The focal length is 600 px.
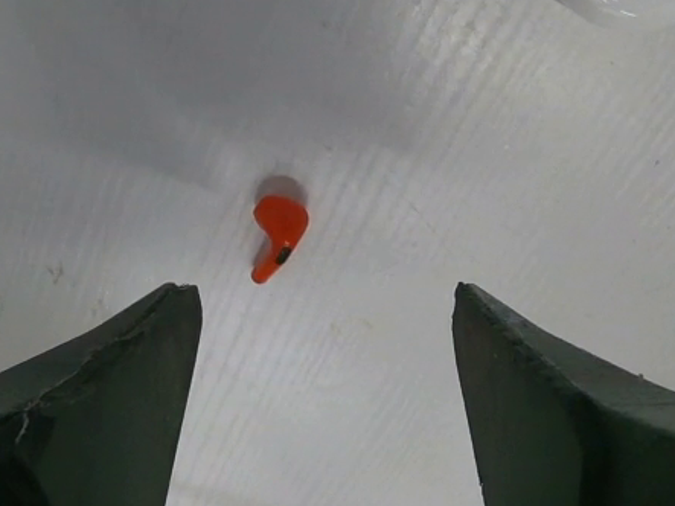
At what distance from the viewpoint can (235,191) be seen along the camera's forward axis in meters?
0.178

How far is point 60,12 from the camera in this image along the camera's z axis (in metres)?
0.146

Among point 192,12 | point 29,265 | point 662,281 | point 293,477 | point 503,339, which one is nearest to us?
point 503,339

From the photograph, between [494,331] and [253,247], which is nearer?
[494,331]

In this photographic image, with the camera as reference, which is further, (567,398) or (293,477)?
(293,477)

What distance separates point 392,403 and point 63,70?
16.2 cm

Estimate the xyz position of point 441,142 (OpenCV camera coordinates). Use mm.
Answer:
(30, -32, 174)

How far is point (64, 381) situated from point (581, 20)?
5.96 inches

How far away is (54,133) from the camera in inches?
6.45

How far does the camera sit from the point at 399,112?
0.168 metres

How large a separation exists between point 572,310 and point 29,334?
0.619ft

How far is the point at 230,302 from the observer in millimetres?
201

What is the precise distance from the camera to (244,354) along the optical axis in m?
0.214

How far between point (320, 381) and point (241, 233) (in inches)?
2.75

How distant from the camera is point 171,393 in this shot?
0.411 feet

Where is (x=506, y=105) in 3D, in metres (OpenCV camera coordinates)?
(0.048, -0.042, 0.170)

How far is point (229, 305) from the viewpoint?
0.202m

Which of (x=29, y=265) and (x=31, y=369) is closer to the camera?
(x=31, y=369)

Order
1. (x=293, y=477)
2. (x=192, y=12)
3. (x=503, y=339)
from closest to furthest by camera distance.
(x=503, y=339)
(x=192, y=12)
(x=293, y=477)

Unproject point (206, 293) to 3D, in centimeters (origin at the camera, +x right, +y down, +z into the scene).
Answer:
(-4.4, 1.3, 19.8)

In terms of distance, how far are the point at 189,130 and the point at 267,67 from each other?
29mm

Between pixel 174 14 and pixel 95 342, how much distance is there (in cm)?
9.1

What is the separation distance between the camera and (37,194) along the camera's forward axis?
0.570ft
